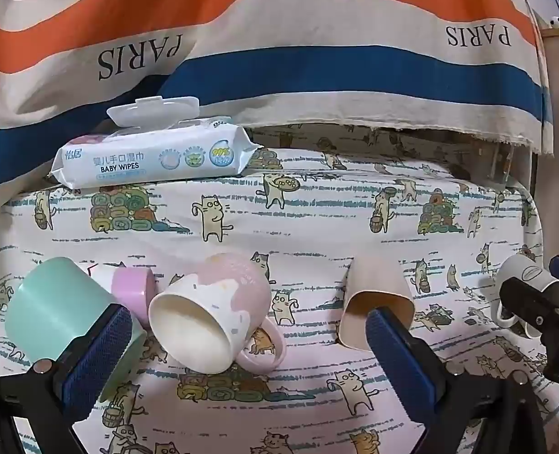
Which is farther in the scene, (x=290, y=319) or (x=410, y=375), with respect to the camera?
(x=290, y=319)

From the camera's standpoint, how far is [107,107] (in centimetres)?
26.1

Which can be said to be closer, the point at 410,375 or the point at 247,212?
the point at 410,375

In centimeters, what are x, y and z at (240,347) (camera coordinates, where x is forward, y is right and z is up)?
(20.3, -2.9, -9.4)

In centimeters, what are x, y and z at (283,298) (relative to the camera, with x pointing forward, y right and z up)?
(32.9, 0.6, -8.6)

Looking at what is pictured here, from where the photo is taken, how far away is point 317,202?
0.302 meters

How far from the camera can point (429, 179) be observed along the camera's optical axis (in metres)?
0.358

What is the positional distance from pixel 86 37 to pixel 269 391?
36.7 centimetres

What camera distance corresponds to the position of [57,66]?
0.170 meters

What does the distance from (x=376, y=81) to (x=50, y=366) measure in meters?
0.397

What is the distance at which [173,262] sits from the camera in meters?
0.290

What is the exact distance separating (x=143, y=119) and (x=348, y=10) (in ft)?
0.971

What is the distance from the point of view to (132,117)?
26.4cm

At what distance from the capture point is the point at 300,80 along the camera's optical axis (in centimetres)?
32.8

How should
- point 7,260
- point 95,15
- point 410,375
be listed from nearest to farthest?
point 410,375 → point 95,15 → point 7,260

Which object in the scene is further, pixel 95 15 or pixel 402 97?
pixel 402 97

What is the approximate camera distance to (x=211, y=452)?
13.8 centimetres

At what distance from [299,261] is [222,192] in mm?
118

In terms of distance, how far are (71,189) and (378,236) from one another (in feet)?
1.190

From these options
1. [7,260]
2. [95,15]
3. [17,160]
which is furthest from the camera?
[7,260]

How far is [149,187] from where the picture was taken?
260 millimetres

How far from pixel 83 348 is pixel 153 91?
0.336 metres

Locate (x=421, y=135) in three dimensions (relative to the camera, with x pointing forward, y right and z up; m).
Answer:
(0.490, 0.292, 0.180)
